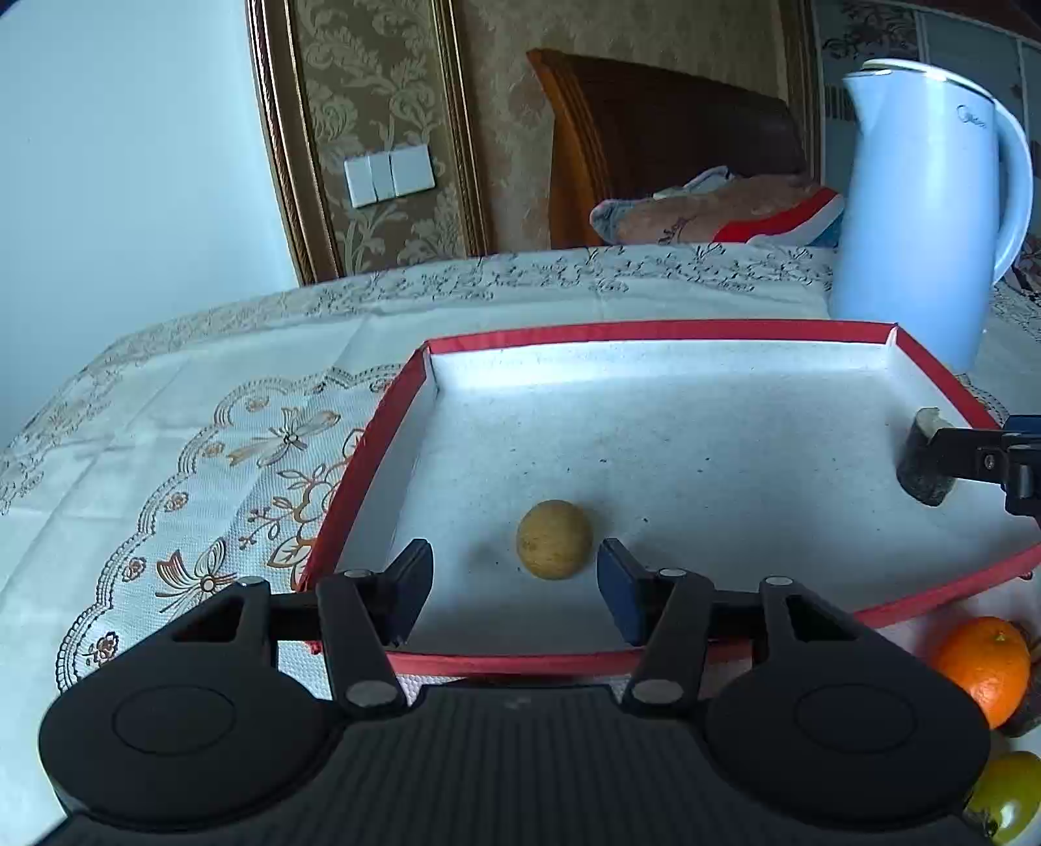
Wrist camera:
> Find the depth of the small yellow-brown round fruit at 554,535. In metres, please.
about 0.169 m
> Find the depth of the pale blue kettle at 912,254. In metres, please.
about 0.245 m
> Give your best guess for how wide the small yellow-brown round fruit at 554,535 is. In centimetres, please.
about 2.7 cm
